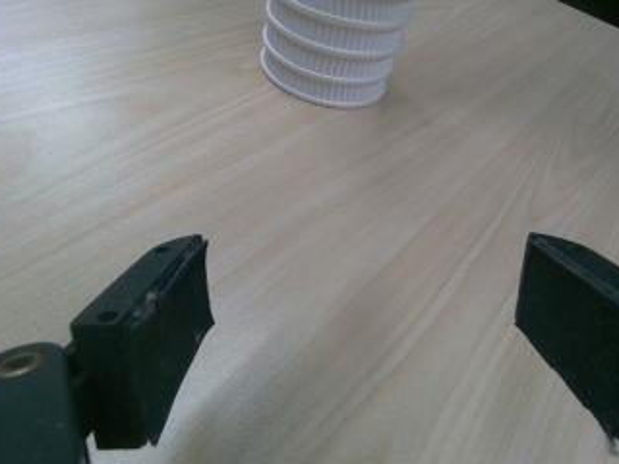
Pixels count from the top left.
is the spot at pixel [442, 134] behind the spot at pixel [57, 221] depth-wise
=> yes
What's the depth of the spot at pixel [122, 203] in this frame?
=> The range from the camera to the spot at pixel [122, 203] is 16.5 cm.
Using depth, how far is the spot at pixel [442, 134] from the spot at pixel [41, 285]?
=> Between the spot at pixel [442, 134] and the spot at pixel [41, 285], the distance is 20.7 cm.
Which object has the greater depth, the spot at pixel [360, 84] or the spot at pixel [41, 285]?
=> Between the spot at pixel [360, 84] and the spot at pixel [41, 285], the more distant from the lens is the spot at pixel [360, 84].
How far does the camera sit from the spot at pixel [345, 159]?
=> The distance between the lens and the spot at pixel [345, 159] is 20.9 cm.
